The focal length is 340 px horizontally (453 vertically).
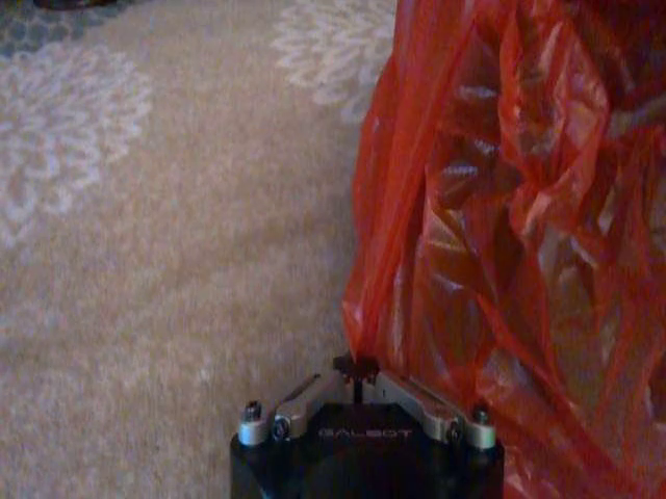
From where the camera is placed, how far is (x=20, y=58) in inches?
19.13

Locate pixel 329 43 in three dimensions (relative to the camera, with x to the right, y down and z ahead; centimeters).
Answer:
(-1.4, -23.7, 50.8)

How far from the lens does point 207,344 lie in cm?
25.9

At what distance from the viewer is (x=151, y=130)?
1.309 feet

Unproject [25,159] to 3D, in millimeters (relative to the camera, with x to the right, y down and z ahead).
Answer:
(-344, -77, 370)

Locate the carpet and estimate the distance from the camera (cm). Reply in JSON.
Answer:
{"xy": [155, 228], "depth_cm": 32.0}

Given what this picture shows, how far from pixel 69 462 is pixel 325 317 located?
18.2cm

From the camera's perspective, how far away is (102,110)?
0.419 metres

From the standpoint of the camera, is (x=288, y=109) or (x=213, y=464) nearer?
(x=213, y=464)

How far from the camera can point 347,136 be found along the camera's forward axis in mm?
395

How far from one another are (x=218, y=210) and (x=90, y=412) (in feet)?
0.531

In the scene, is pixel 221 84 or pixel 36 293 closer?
pixel 36 293

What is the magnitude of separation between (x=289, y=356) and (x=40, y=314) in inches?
8.01

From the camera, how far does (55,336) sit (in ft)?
0.850

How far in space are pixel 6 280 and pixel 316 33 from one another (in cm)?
43.8

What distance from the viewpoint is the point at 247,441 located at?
126 mm

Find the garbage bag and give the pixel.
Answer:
[519,228]

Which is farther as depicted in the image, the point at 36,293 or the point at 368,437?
the point at 36,293

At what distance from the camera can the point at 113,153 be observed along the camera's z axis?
1.237ft
